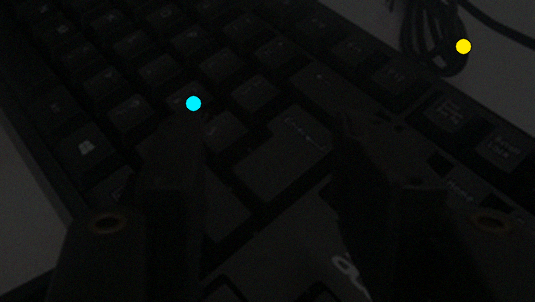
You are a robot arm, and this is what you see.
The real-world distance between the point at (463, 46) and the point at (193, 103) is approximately 10.3 centimeters.
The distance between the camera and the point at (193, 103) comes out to 16.0 centimeters.
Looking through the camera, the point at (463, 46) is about 17.8 centimeters away.
